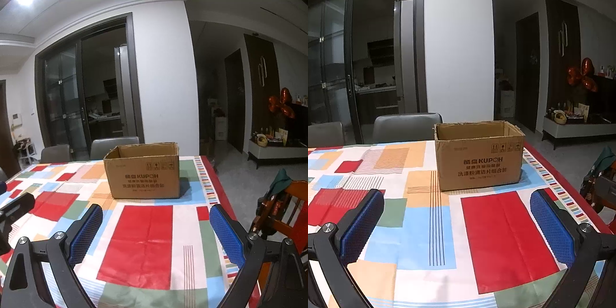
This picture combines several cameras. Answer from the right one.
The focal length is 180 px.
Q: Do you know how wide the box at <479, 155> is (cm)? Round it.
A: 23 cm.
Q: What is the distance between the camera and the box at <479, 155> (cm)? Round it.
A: 45 cm.
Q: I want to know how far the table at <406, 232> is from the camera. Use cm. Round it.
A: 34 cm.
